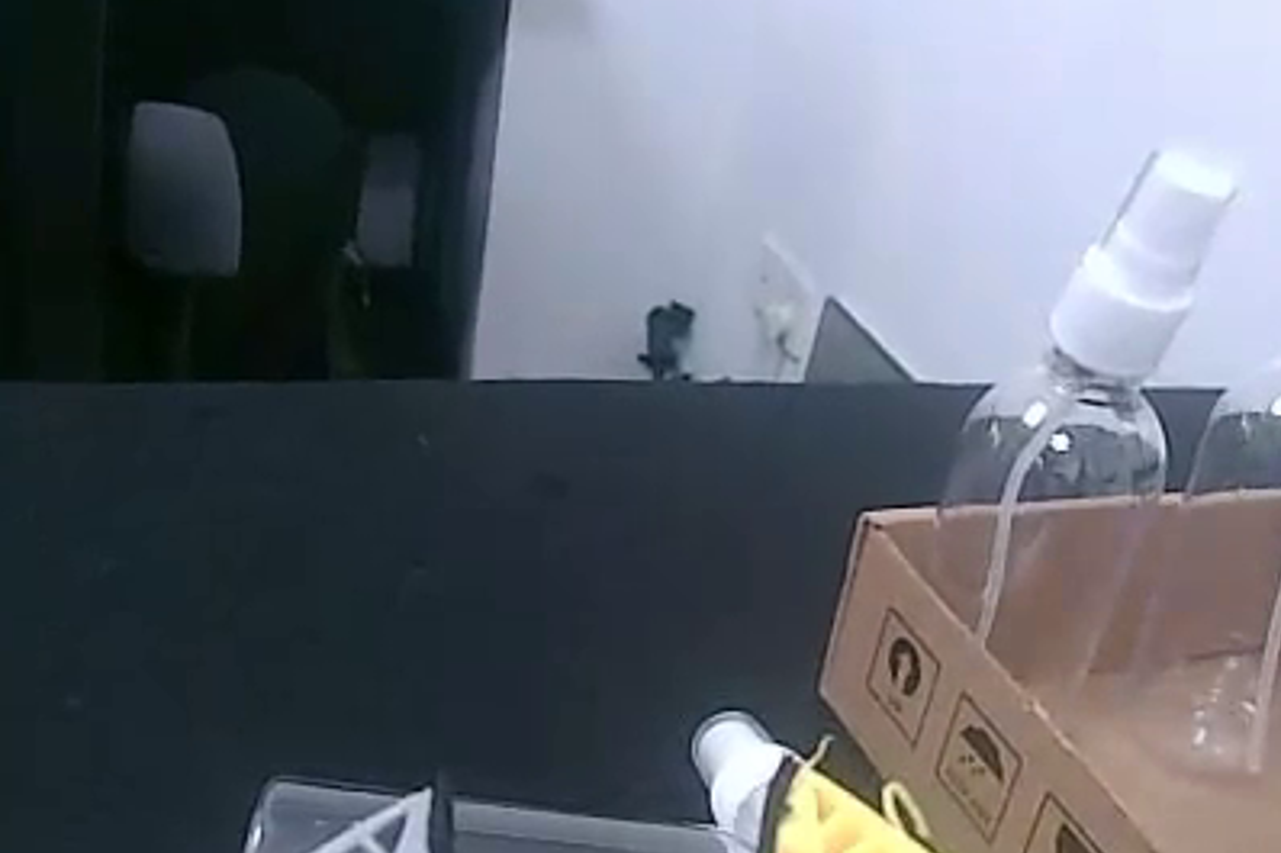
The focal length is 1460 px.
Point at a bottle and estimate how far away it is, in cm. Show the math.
Location: (1070, 432)
Endpoints: (1010, 380), (1162, 442)
Span in the image = √((1162 - 1010)² + (442 - 380)²) = 164 px
True span ≈ 3.3 cm
Distance = focal length · true span / span in the image = 1460 · 3.3 / 164 = 29.4 cm
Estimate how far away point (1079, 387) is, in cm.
29.6
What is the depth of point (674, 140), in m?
1.630
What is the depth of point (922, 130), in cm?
125.4
